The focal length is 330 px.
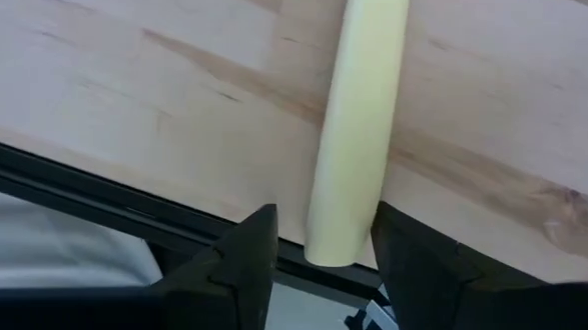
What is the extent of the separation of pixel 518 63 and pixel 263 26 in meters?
0.060

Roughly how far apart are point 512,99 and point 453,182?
0.083 ft

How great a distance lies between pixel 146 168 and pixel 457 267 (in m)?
0.083

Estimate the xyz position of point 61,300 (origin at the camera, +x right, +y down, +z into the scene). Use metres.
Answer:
(-0.025, 0.014, 0.035)

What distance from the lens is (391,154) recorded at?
0.087 metres

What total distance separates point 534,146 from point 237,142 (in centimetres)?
7.8

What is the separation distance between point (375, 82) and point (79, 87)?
0.076 meters

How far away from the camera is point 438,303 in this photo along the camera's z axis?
6.6 cm

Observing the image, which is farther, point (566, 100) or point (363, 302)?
point (363, 302)

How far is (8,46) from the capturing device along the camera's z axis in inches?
3.33

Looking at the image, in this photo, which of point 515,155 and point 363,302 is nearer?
point 515,155

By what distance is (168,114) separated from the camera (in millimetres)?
87

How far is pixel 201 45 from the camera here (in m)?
0.079

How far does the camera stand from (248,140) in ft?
0.288

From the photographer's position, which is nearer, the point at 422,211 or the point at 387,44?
the point at 387,44

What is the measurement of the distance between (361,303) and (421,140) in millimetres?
58

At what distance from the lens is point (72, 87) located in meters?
0.087

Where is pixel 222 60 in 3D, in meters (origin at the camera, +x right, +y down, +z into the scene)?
(-0.017, -0.026, 0.080)

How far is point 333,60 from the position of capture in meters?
0.080

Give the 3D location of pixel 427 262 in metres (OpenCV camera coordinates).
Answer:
(0.029, 0.021, 0.070)

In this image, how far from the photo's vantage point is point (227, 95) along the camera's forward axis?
8.3 centimetres
